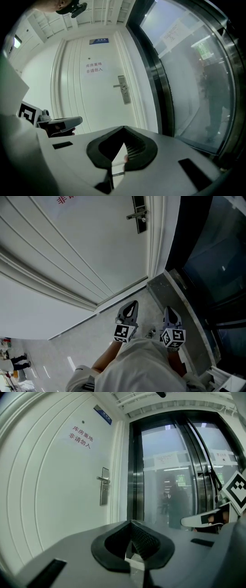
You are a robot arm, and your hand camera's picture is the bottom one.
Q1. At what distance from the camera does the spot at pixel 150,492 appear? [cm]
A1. 83.7 cm

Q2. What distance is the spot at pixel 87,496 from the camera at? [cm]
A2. 46.7 cm

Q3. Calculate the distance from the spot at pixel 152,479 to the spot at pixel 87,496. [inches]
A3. 29.9 in

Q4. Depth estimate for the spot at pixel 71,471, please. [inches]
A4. 14.6 in

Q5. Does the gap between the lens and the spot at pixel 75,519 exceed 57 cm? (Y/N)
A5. N

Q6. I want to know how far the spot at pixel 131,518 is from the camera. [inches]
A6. 31.7 in

